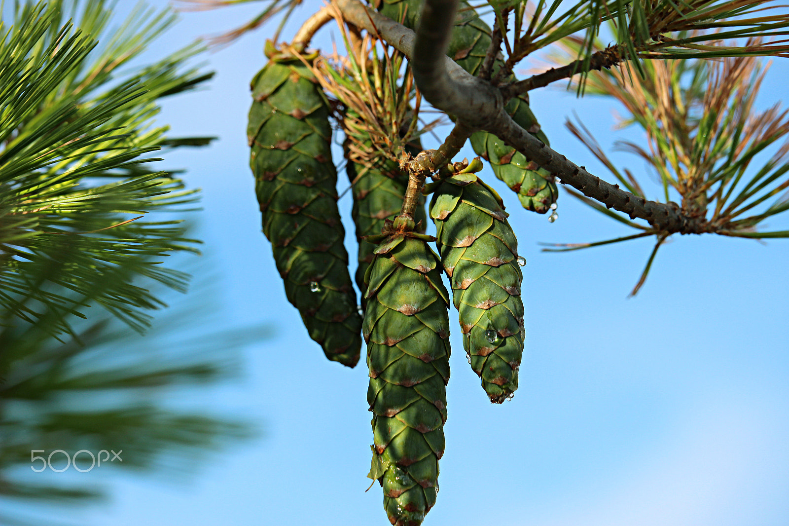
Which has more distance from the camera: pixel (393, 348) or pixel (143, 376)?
pixel (393, 348)

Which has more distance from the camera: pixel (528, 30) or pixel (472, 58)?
pixel (472, 58)

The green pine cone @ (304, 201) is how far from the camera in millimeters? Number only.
326

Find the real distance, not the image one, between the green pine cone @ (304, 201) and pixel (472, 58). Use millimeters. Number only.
82

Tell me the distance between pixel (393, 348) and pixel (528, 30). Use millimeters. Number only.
106

